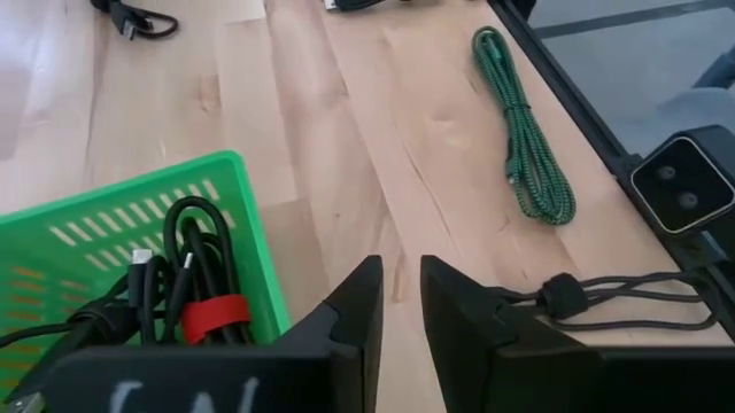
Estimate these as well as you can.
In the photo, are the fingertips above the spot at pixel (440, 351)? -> Yes
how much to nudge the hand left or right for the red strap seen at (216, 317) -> 78 millimeters left
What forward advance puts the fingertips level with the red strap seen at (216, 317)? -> Approximately 41 millimeters
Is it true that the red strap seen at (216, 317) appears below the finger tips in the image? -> Yes
